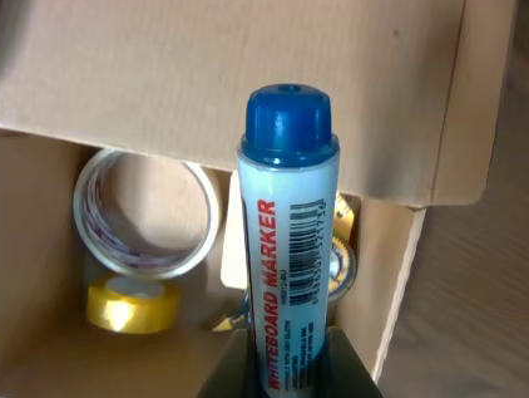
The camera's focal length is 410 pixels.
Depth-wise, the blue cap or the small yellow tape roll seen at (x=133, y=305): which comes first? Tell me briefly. Looks like the blue cap.
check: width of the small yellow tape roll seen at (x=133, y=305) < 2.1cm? no
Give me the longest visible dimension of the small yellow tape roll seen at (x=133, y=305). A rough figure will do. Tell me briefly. close to 5cm
